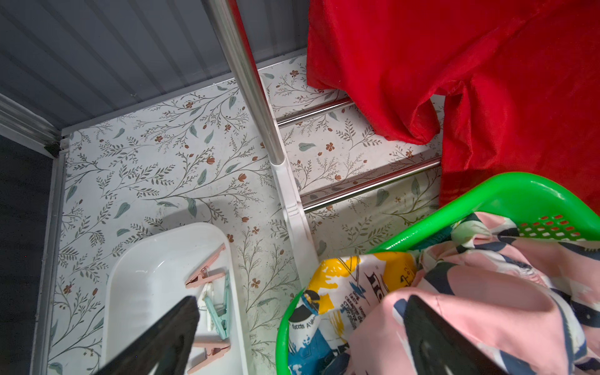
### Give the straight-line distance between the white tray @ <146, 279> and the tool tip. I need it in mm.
330 mm

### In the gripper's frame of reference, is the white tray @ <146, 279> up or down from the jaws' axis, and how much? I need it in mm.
down by 171 mm

